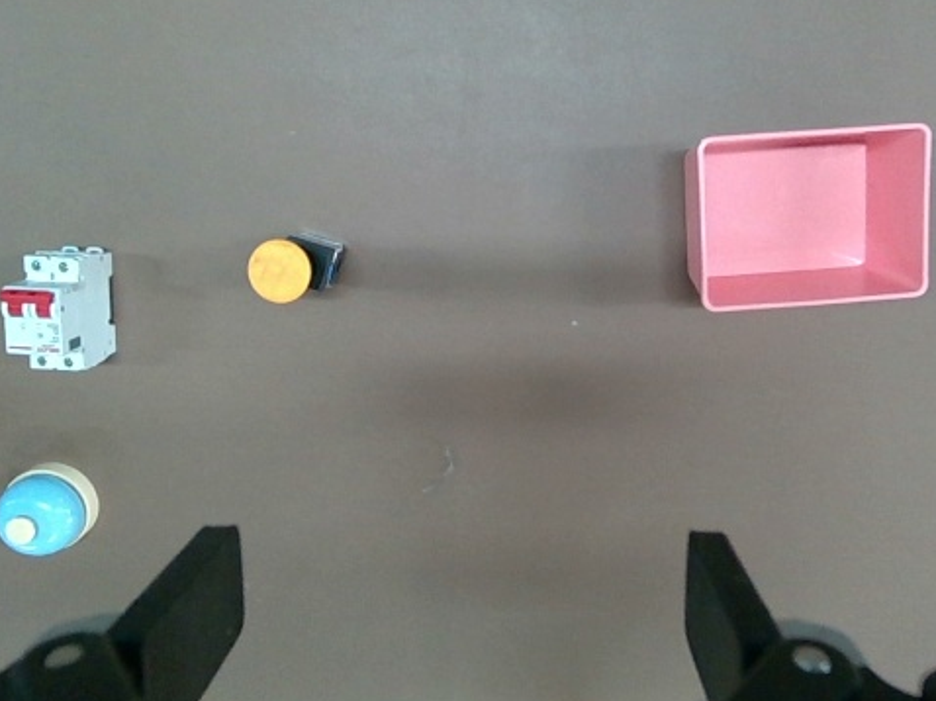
Prompt: From the wrist camera's view, which side of the yellow button near (279, 269) faces away from the gripper: right or left?
(A) left (B) right
Response: A

Prompt: Were the yellow button near (279, 269) moved across to the gripper's other side, would it appear left of the gripper in the image?
(A) yes (B) no
Response: B

